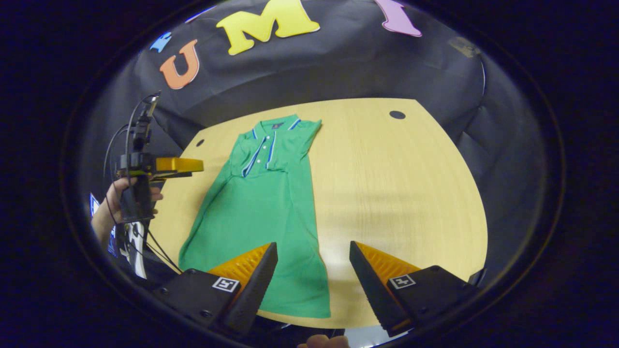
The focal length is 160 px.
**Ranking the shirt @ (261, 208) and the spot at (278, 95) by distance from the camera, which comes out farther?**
The spot at (278, 95).

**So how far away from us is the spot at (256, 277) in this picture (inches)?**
3.1 in.

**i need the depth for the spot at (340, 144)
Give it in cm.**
36.6 cm.

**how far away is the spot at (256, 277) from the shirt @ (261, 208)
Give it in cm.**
23.6 cm.

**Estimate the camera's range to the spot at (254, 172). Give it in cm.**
37.3 cm.

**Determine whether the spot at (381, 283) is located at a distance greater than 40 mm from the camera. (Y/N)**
Y.

